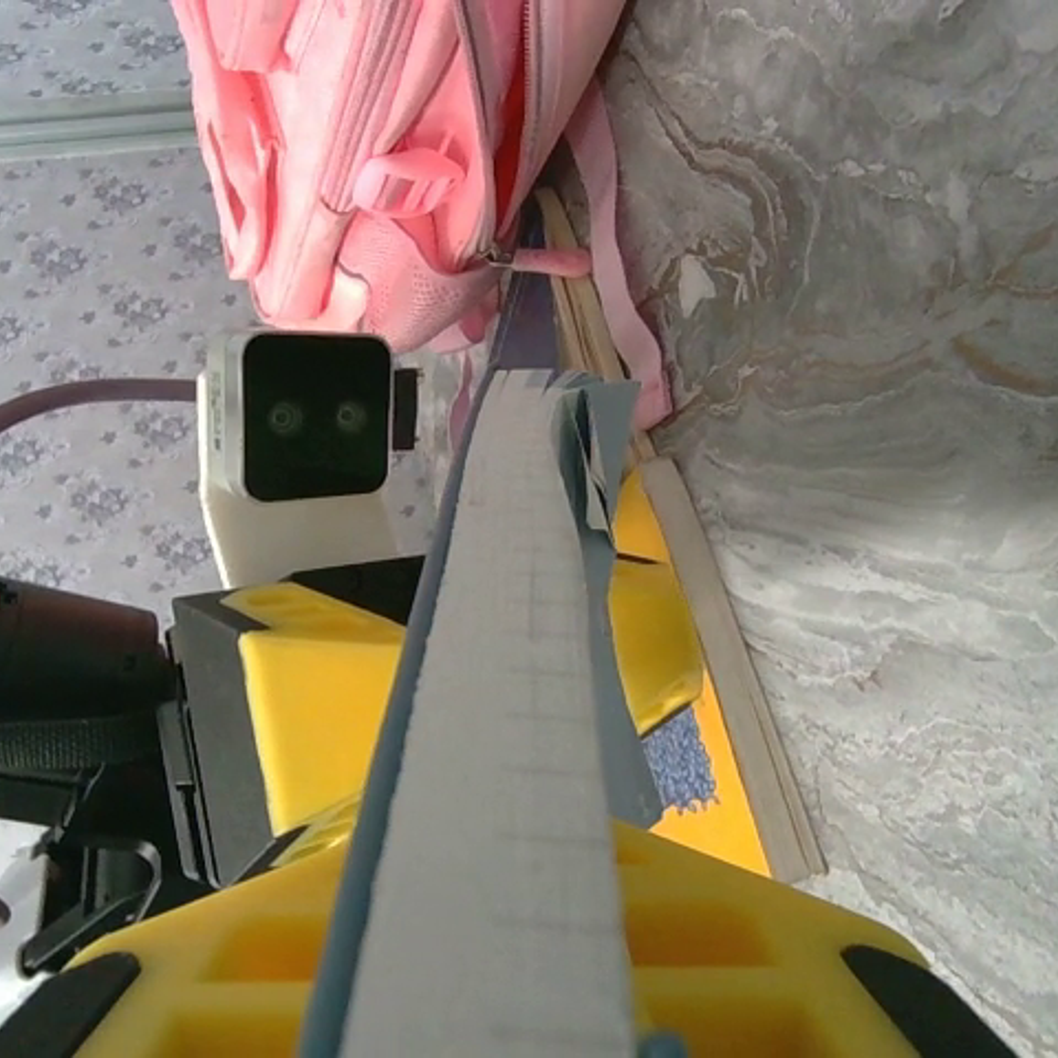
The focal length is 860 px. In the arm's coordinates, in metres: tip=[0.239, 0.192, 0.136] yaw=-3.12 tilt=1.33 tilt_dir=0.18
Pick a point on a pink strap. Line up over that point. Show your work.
Pink strap: at (591, 133)
Going straight down, the gripper lands: right of the image
Gap right in the image ≈ -0.257 m
Gap up in the image ≈ 0.028 m
Image right, in the arm's axes = (cos(yaw), sin(yaw)) = (cos(-3.12), sin(-3.12)) = (-1.000, -0.022)
Image up, in the arm's axes = (-sin(yaw), cos(yaw)) = (0.022, -1.000)
Move = gap right · image right + gap up · image up = -0.257 · (-1.000, -0.022) + 0.028 · (0.022, -1.000) = (0.258, -0.022) m
New position = tip + move = (0.239, 0.192) + (0.258, -0.022) = (0.497, 0.170) m
Length of the move = √(0.258² + (-0.022)²) = 0.259 m
Already lined up (within 0.02 m)? 0.259 ≥ 0.02, so no
